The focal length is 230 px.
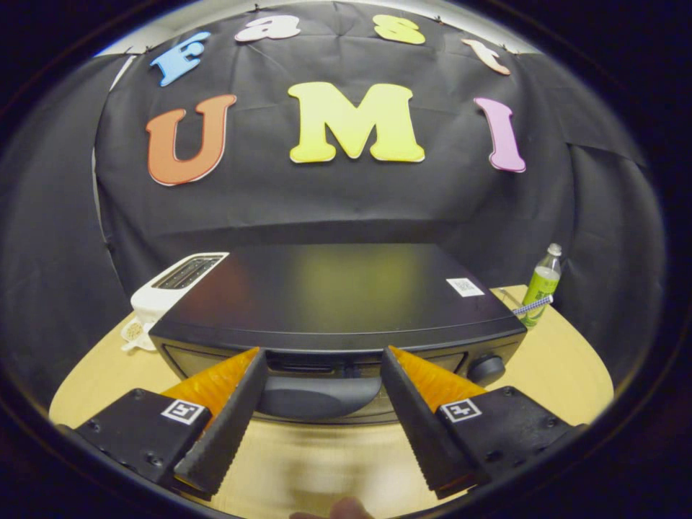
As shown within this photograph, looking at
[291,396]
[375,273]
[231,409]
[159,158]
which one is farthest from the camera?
[159,158]

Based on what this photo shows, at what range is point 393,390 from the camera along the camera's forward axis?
0.361 ft

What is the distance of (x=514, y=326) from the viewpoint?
0.153 m

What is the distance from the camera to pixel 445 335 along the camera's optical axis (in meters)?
0.155

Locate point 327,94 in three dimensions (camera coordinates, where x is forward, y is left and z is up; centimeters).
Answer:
(47.3, 3.5, 52.1)

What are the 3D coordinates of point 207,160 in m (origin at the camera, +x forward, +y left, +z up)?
(0.480, 0.358, 0.307)

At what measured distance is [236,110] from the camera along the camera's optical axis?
1.477 ft

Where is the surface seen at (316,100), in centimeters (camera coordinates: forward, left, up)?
(47.7, 6.5, 49.3)

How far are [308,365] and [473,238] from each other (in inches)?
25.84

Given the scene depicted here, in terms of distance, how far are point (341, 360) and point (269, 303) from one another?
92 mm

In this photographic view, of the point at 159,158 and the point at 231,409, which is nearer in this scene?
the point at 231,409

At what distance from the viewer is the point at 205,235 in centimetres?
53.1

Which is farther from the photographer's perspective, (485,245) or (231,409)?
(485,245)

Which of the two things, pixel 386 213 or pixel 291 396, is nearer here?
pixel 291 396

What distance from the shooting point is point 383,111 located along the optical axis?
1.653 feet

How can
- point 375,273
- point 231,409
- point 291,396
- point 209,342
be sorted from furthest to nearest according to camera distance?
point 375,273, point 209,342, point 291,396, point 231,409

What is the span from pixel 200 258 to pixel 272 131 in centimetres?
40.6

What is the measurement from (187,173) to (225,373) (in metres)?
0.624

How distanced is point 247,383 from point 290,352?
1.90 inches

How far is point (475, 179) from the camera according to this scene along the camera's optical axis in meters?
0.570

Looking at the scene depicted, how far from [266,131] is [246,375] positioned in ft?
2.017

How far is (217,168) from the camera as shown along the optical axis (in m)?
0.492

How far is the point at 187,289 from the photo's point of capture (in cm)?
26.2
